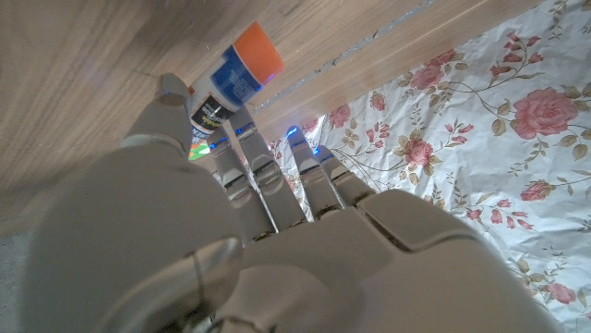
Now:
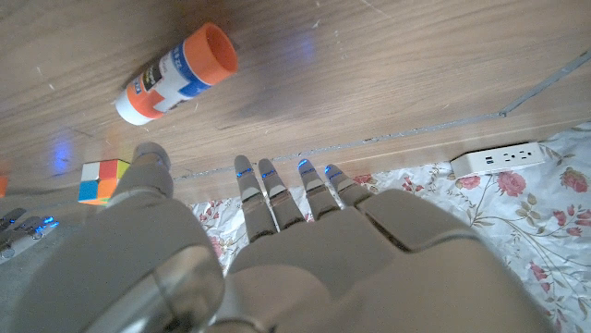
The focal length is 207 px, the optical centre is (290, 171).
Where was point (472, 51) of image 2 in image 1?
out of view
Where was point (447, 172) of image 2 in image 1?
out of view
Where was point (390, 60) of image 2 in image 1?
out of view
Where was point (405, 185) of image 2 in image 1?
[510, 43]
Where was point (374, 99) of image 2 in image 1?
out of view
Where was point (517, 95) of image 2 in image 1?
out of view
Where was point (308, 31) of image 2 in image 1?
out of view
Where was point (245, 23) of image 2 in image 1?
out of view
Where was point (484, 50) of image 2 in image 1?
out of view
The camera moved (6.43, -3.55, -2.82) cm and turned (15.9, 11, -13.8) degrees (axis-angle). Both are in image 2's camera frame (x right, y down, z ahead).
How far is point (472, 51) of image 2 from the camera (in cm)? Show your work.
Same point in image 1: out of view, so can't triangulate
Estimated depth ≈ 16.9 cm
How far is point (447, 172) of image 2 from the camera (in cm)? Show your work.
Same point in image 1: out of view, so can't triangulate
Estimated depth ≈ 52.4 cm
